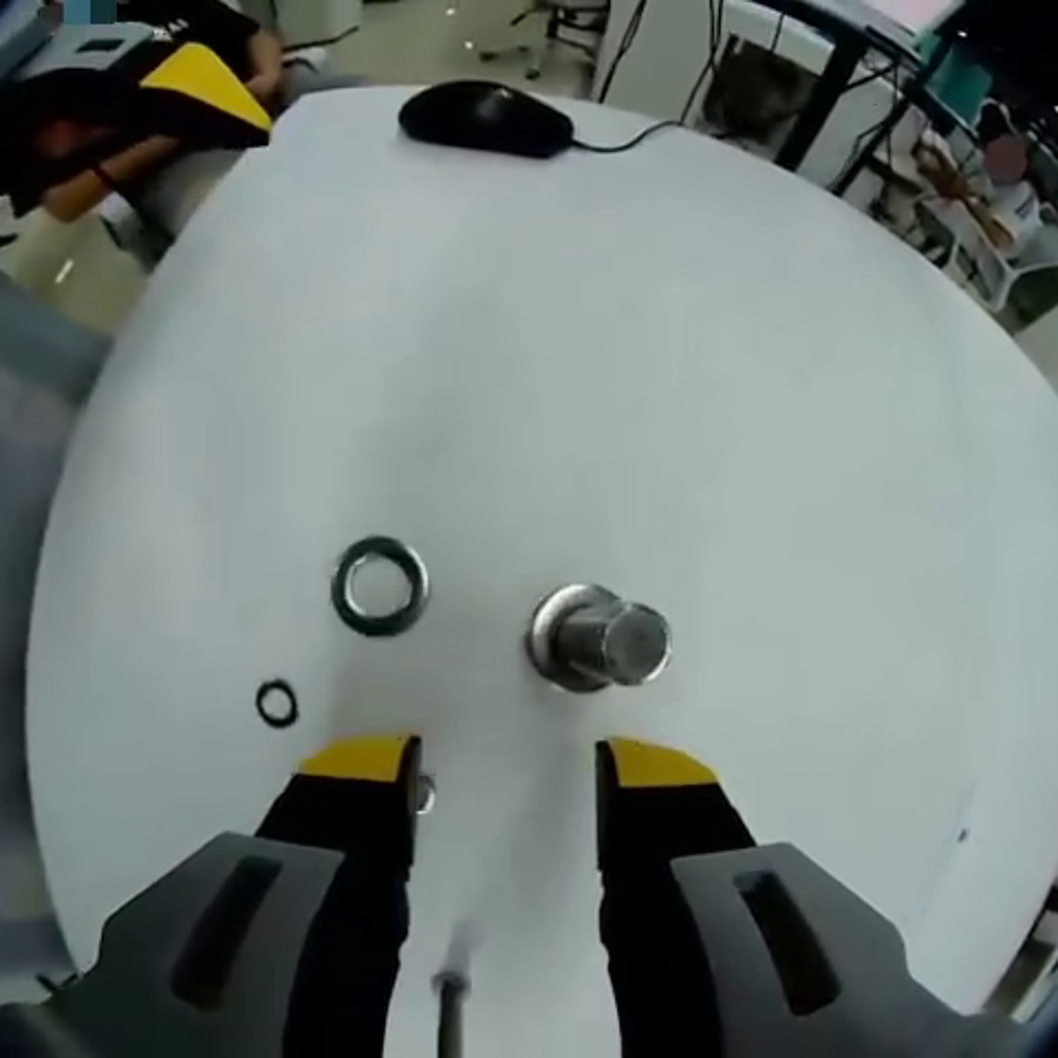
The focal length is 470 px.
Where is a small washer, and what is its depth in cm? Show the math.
Location: (386, 549)
Opposite edges: (366, 633), (396, 541)
Size in the image = sqrt((396 - 366)**2 + (633 - 541)**2) = 97 px
Physical size ~ 3.4 cm
Depth = focal length * physical size / size in the image = 470 * 3.4 / 97 = 16.5 cm
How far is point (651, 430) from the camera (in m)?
0.175
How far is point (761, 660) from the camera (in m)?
0.160
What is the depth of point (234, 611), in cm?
15.8
